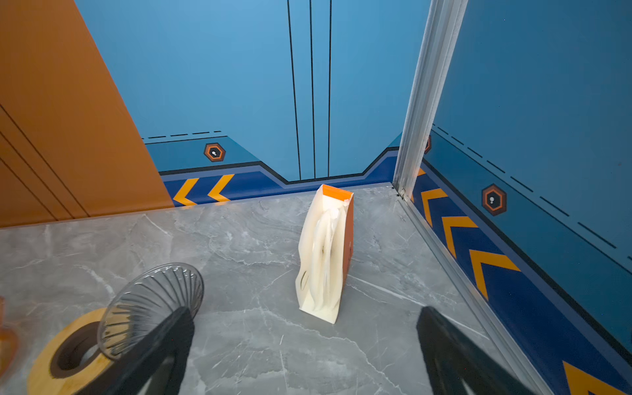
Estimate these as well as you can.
Is the spot at pixel (428, 54) further away from the camera than the spot at pixel (203, 315)? Write 1 for yes and 0 for no. Answer: 1
How far does the spot at pixel (419, 56) lie from the point of view of this shot? Reply in plain English. Answer: 17.4 inches.
i need the depth for the spot at pixel (53, 166)
Reply in plain English. Answer: Depth: 18.4 inches.
